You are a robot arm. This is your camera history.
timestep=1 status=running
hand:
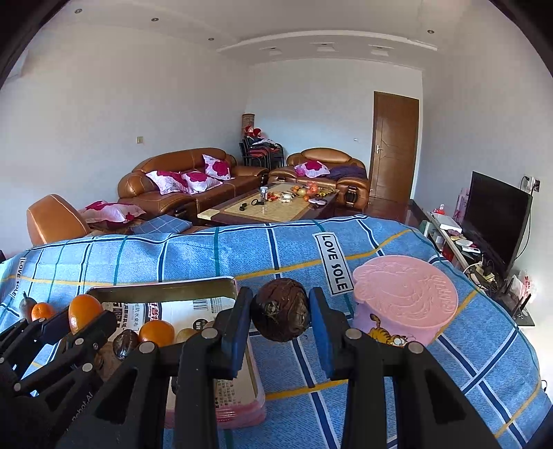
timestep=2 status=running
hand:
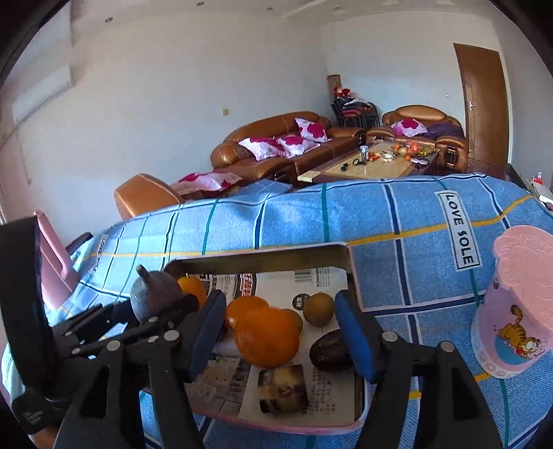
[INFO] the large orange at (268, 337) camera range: 0.13 m
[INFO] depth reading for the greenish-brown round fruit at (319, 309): 0.16 m
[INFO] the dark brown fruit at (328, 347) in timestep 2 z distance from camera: 0.13 m
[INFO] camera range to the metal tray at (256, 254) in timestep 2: 0.21 m
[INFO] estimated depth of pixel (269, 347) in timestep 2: 0.13 m
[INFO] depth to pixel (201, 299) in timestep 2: 0.20 m
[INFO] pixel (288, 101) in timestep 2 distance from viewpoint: 2.86 m
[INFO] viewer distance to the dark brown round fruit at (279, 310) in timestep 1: 0.11 m
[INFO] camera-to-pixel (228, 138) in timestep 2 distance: 2.36 m
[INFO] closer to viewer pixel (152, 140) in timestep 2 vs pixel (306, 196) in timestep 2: pixel (306, 196) in timestep 2
